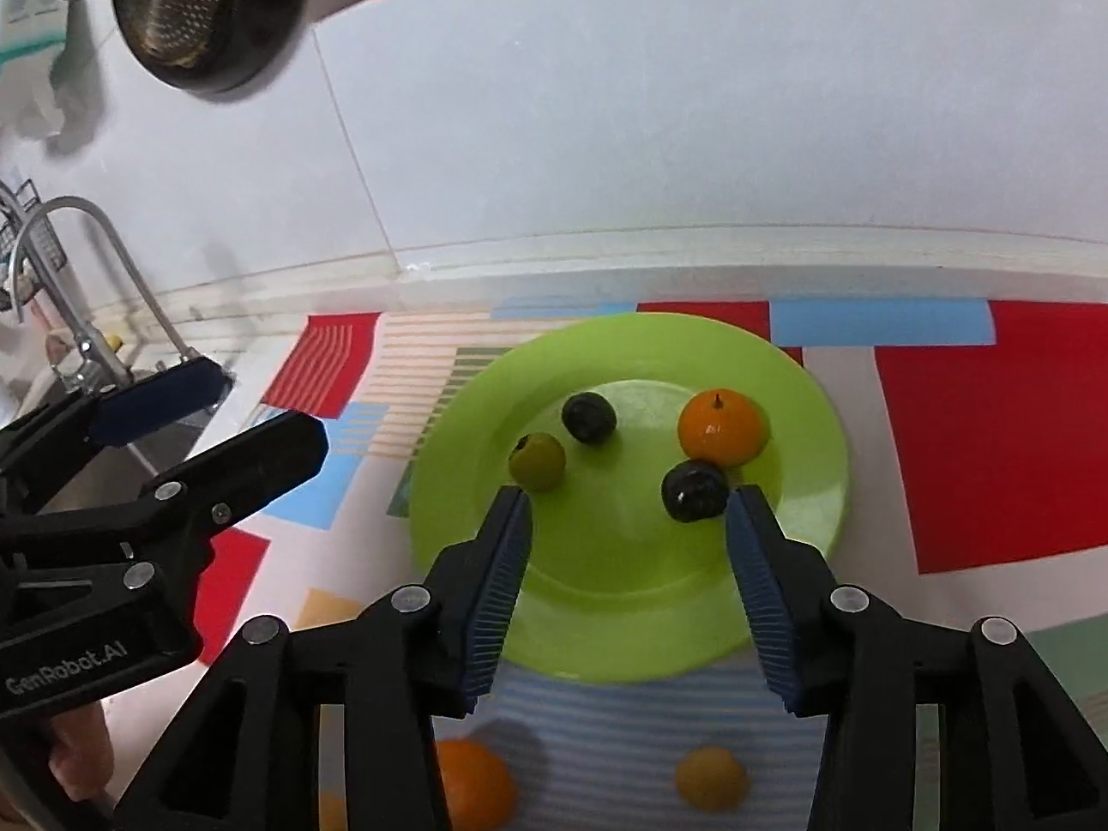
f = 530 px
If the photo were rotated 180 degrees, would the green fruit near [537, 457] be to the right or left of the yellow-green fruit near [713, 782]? right
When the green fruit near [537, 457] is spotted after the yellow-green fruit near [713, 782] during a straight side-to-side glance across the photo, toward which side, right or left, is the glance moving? left
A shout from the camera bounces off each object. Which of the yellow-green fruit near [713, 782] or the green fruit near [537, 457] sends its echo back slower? the green fruit
